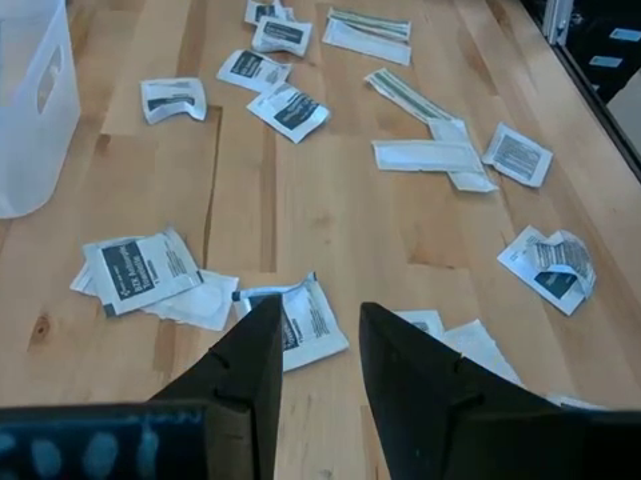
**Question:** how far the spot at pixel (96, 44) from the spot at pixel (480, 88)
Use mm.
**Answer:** 361 mm

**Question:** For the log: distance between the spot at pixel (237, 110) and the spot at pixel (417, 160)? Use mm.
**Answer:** 152 mm

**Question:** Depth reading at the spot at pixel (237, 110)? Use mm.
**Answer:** 351 mm

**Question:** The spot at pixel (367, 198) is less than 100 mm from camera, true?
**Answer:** no

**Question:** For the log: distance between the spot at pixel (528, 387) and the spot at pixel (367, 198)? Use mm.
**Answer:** 159 mm

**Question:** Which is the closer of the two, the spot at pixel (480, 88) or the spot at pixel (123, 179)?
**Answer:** the spot at pixel (123, 179)

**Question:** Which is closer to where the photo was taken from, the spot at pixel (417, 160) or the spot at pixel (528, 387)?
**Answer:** the spot at pixel (528, 387)

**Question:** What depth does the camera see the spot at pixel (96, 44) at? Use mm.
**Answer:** 367 mm

